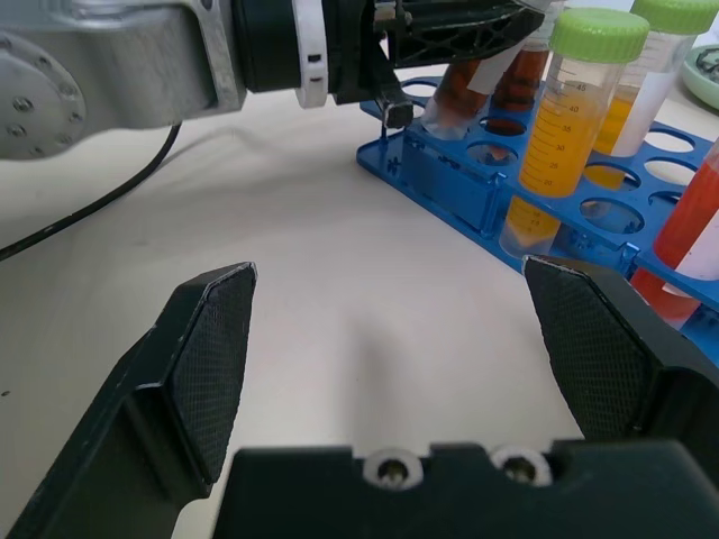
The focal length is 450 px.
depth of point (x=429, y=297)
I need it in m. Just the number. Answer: 0.218
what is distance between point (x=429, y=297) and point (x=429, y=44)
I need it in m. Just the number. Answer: 0.114
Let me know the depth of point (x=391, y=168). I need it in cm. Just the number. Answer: 29.8
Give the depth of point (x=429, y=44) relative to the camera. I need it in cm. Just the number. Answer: 19.0
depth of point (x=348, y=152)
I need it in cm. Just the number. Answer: 31.7
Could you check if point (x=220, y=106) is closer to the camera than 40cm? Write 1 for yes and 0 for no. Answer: 1
